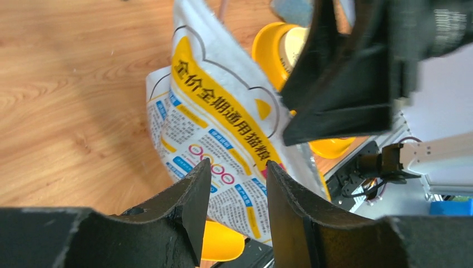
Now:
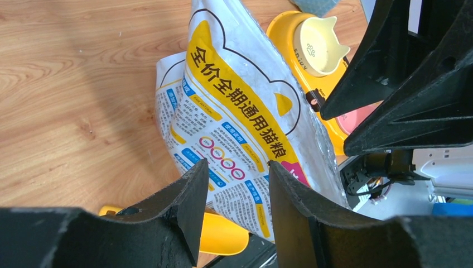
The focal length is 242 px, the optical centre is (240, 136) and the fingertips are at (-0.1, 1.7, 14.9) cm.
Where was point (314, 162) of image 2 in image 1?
[295, 161]
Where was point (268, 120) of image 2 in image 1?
[250, 125]
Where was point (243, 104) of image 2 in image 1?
[226, 111]
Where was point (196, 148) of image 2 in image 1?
[186, 156]
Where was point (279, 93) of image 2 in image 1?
[258, 99]
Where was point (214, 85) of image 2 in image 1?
[198, 95]
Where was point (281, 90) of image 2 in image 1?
[260, 96]
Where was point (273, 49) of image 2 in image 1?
[248, 58]
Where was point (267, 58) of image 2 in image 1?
[244, 67]
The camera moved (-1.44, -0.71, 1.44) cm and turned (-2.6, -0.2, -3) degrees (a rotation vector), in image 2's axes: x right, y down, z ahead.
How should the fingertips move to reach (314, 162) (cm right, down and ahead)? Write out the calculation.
Match in image 1: (295, 161)
Lens distortion: small
Without the rotation = (295, 161) rotated by (2.6, 0.2, 3) degrees = (295, 153)
Parallax in x = 295 - 314 = -19 px
Pixels from centre = 295 - 240 = 55 px
Depth = (focal length * move right - pixels from centre * move ahead) / parallax = (242 * (-1.44) - 55 * 1.44) / (-19) = (-348.48 - 79.2) / (-19) = -427.68 / (-19) = 22.5 cm
Right of the camera = (x - centre x) * depth / focal length = (314 - 240) * 22.5 / 242 = 6.9 cm
Down from the camera = (y - centre y) * depth / focal length = (162 - 136) * 22.5 / 242 = 2.4 cm
From the fingertips = (right, down, depth) - fingertips = (6.9, 2.4, 22.5) - (-0.1, 1.7, 14.9) = (7.0, 0.7, 7.6) cm
Between the fingers? no
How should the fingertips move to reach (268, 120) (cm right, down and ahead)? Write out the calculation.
Match in image 1: (250, 125)
Lens distortion: small
Without the rotation = (250, 125) rotated by (2.6, 0.2, 3) degrees = (252, 115)
Parallax in x = 252 - 268 = -16 px
Pixels from centre = 252 - 240 = 12 px
Depth = (focal length * move right - pixels from centre * move ahead) / parallax = (242 * (-1.44) - 12 * 1.44) / (-16) = (-348.48 - 17.28) / (-16) = -365.76 / (-16) = 22.9 cm
Right of the camera = (x - centre x) * depth / focal length = (268 - 240) * 22.9 / 242 = 2.6 cm
Down from the camera = (y - centre y) * depth / focal length = (120 - 136) * 22.9 / 242 = -1.5 cm
From the fingertips = (right, down, depth) - fingertips = (2.6, -1.5, 22.9) - (-0.1, 1.7, 14.9) = (2.7, -3.2, 8.0) cm
Between the fingers? no
